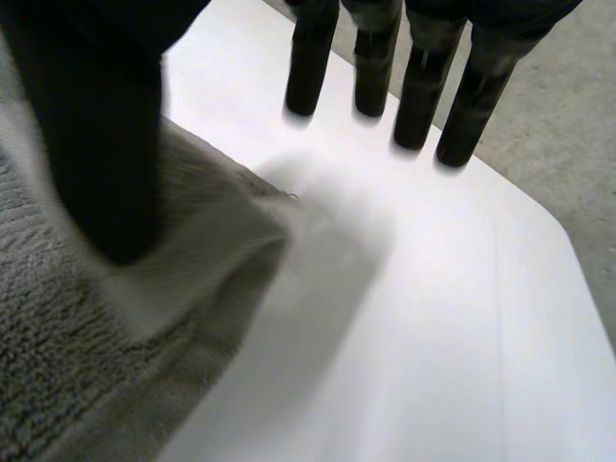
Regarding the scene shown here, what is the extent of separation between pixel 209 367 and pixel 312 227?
0.102 m

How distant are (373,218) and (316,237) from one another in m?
0.062

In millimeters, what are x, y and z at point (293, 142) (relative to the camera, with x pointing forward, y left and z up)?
(271, 8, 61)

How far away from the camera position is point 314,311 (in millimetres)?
173

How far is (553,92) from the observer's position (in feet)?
1.527

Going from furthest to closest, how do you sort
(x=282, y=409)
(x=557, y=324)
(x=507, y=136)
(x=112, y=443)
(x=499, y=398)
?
(x=507, y=136) > (x=557, y=324) > (x=499, y=398) > (x=282, y=409) > (x=112, y=443)

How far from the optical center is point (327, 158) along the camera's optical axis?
0.924 feet

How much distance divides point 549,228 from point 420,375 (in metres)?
0.382

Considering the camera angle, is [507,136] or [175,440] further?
[507,136]

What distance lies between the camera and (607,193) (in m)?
0.494

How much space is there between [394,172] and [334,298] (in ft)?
0.583

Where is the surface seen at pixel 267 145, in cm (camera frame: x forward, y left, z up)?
(25.1, 2.5, 5.4)

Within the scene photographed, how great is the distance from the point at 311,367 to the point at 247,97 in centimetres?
21.0

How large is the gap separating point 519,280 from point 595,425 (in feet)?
0.362

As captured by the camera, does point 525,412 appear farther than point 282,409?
Yes

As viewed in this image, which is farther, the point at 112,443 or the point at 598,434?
the point at 598,434

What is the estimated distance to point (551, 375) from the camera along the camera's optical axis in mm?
243

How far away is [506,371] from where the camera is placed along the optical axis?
0.220 metres

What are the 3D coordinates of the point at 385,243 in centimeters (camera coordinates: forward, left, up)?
(24.1, -5.1, -1.0)

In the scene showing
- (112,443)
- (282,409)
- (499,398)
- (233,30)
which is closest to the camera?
(112,443)

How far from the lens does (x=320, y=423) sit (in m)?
0.140

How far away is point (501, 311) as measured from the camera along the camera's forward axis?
262 millimetres

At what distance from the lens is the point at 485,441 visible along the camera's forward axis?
0.176 meters
